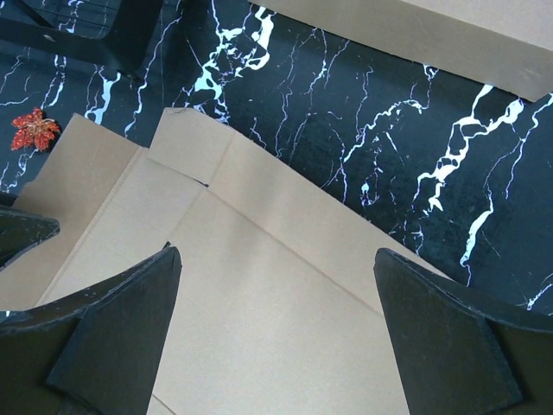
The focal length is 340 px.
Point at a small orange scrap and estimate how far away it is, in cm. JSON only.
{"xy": [37, 130], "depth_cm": 32.7}
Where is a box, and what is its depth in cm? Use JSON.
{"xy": [492, 42], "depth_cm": 22.5}
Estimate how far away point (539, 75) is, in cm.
23.5
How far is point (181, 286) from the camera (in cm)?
30.3
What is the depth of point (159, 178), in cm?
30.3
